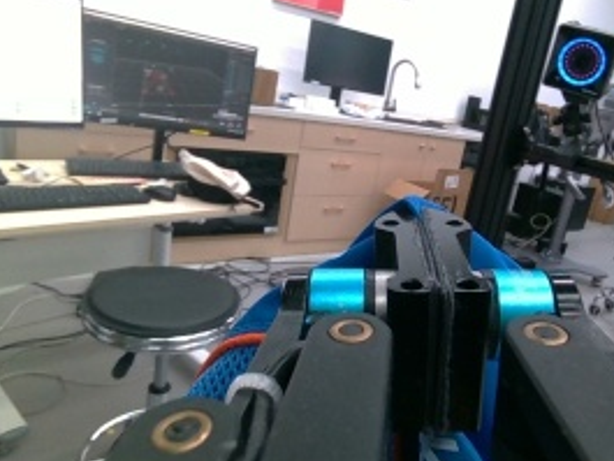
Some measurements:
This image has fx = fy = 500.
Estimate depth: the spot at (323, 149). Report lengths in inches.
About 112.1 in from the camera.
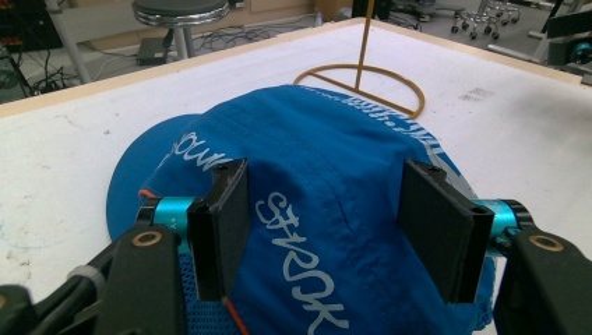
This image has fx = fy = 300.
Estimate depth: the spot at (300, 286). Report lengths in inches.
About 3.9 in from the camera.
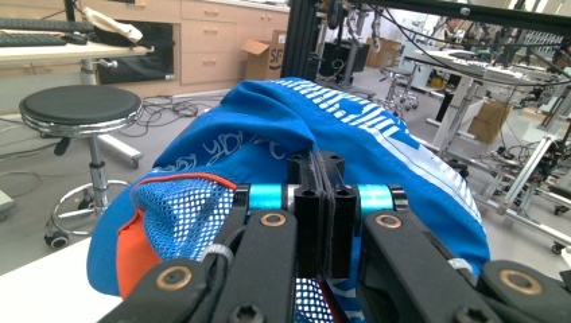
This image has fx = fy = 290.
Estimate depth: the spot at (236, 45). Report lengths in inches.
About 112.1 in from the camera.
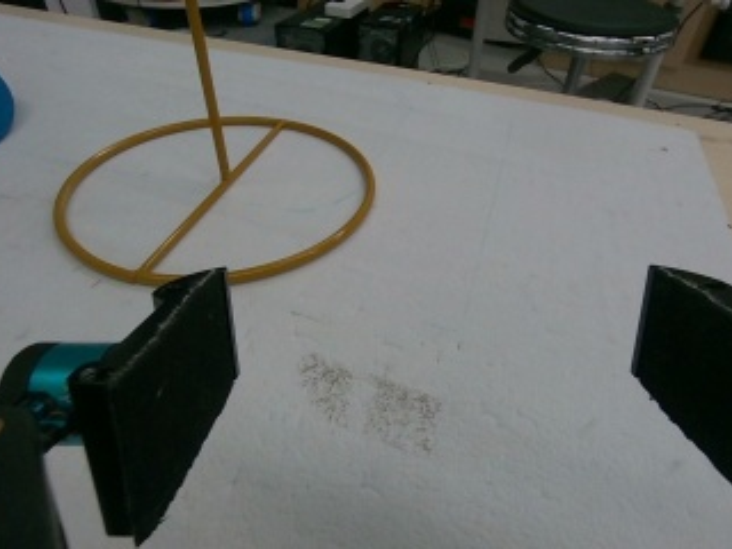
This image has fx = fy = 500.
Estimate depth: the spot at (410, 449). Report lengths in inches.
About 6.1 in from the camera.
